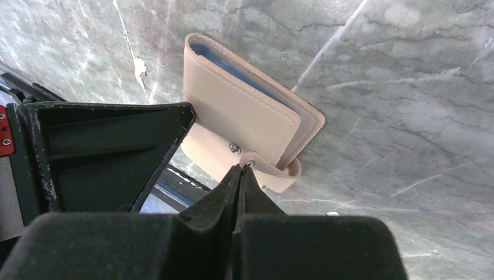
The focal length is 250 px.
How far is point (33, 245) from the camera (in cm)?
3.1
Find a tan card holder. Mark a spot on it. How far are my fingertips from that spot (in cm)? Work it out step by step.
Where the fingertips would meet: pixel (241, 170), depth ~ 14.9 cm
Tan card holder: pixel (256, 125), depth ~ 13.6 cm
Ahead = object depth - fingertip depth = 13.6 - 14.9 = -1.3 cm
Right of the fingertips ~ 0.8 cm
Down from the fingertips ~ -2.6 cm
Distance = sqrt(ahead**2 + right**2 + down**2) = sqrt((-1.3)**2 + 0.8**2 + (-2.6)**2) = 3.0 cm
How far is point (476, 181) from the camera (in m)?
0.10
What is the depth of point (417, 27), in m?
0.08
